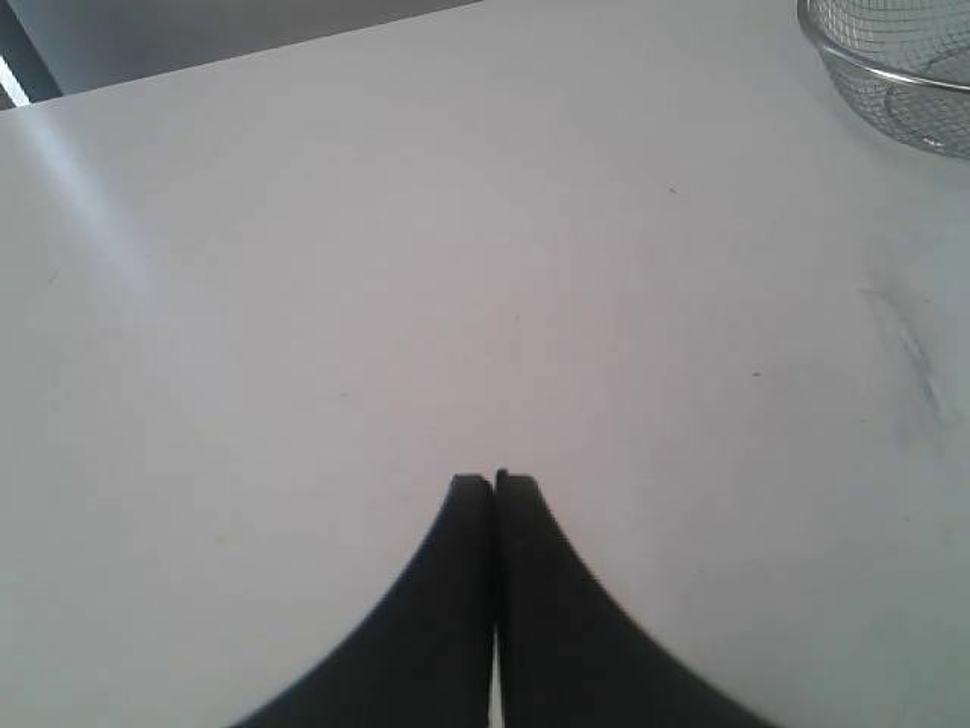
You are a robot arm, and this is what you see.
Which way in the onboard image, up or down, gets the tool pointing at the basket at (873, 41)?
A: down B: up
B
quick check: the basket at (873, 41) left or right of the tool tip
A: right B: left
A
Ignoring left-right and up-down, how far ahead of the fingers along the gripper's pointing direction is the basket at (873, 41)?
A: 553 mm B: 356 mm C: 861 mm
B
